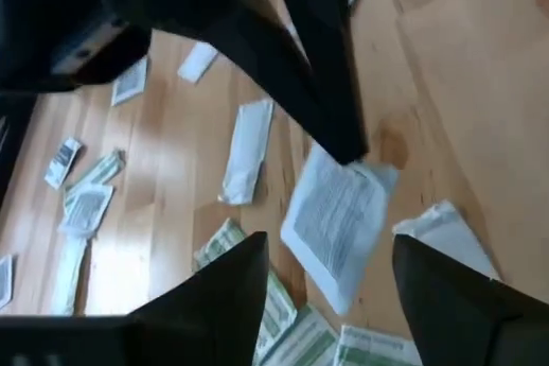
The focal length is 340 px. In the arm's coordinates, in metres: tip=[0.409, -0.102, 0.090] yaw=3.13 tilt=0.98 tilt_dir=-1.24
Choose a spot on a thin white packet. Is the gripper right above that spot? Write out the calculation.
Thin white packet: pixel (332, 226)
Spot straight below the gripper: (337, 253)
Gap right in the picture ≈ 0.001 m
Gap up in the picture ≈ 0.008 m
Picture right, in the arm's axes = (cos(yaw), sin(yaw)) = (cos(3.13), sin(3.13)) = (-1.000, 0.012)
Picture up, in the arm's axes = (-sin(yaw), cos(yaw)) = (-0.012, -1.000)
Move = gap right × picture right + gap up × picture up = 0.001 × (-1.000, 0.012) + 0.008 × (-0.012, -1.000) = (-0.001, -0.008) m
New position = tip + move = (0.409, -0.102) + (-0.001, -0.008) = (0.408, -0.110) m
Distance to move = √((-0.001)² + (-0.008)²) = 0.008 m
Lined up (within 0.02 m)? 0.008 < 0.02, so yes
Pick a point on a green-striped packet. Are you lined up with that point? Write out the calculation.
Green-striped packet: pixel (374, 356)
Spot straight below the gripper: (337, 253)
Gap right in the picture ≈ -0.014 m (as if seen from straight overhead; perspective puts the point's pixel right of the landing spot)
Gap up in the picture ≈ -0.022 m
Picture right, in the arm's axes = (cos(yaw), sin(yaw)) = (cos(3.13), sin(3.13)) = (-1.000, 0.012)
Picture up, in the arm's axes = (-sin(yaw), cos(yaw)) = (-0.012, -1.000)
Move = gap right × picture right + gap up × picture up = -0.014 × (-1.000, 0.012) + (-0.022) × (-0.012, -1.000) = (0.014, 0.022) m
New position = tip + move = (0.409, -0.102) + (0.014, 0.022) = (0.423, -0.080) m
Distance to move = √(0.014² + 0.022²) = 0.026 m
Lined up (within 0.02 m)? 0.026 ≥ 0.02, so no
